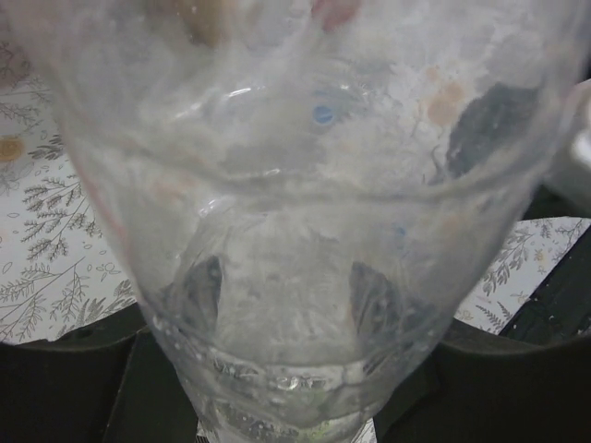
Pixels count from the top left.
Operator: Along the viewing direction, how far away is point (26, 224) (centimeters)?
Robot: Approximately 34.1 cm.
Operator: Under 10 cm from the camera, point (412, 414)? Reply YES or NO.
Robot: YES
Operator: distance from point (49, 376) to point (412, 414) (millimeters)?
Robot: ~67 mm
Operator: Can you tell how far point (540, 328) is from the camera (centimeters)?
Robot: 39.9 cm.
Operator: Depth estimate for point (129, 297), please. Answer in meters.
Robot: That's 0.335 m.
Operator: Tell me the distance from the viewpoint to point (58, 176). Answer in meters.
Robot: Approximately 0.361 m.
